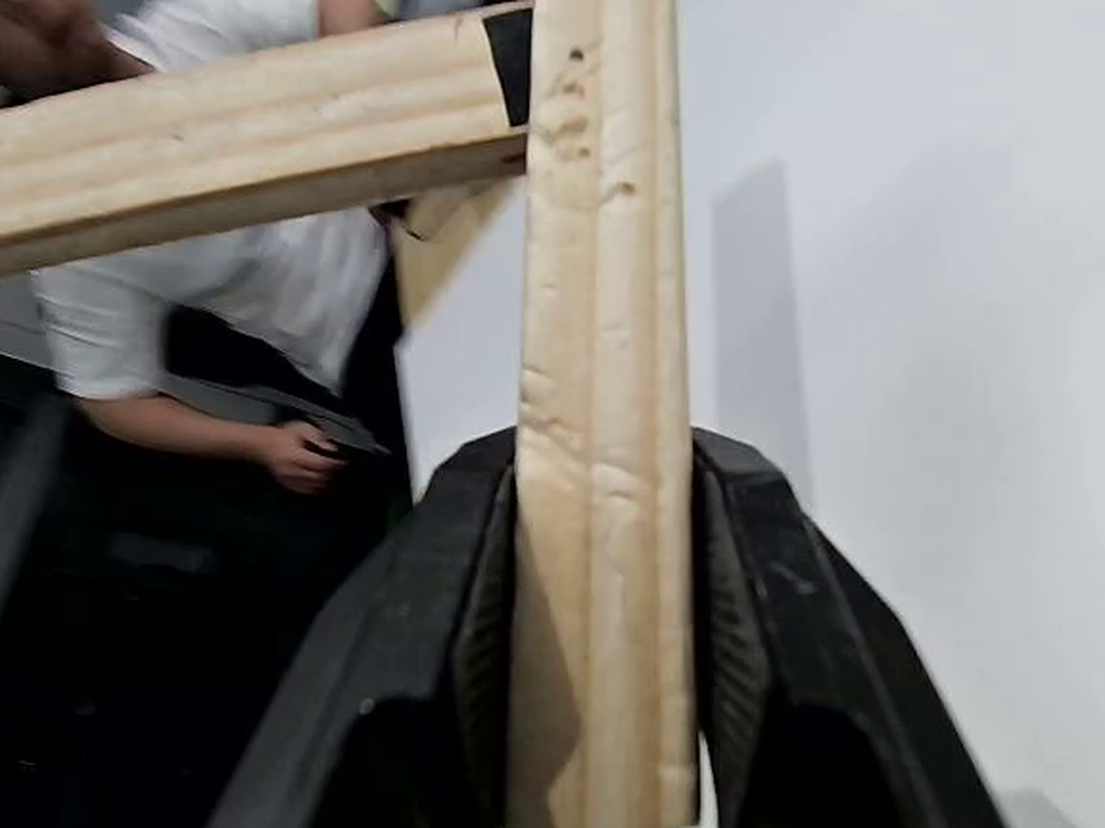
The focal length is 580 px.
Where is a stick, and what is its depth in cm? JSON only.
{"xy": [603, 696], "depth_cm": 6.7}
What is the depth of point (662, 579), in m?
0.070
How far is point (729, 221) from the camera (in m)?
0.240
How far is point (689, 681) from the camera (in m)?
0.068
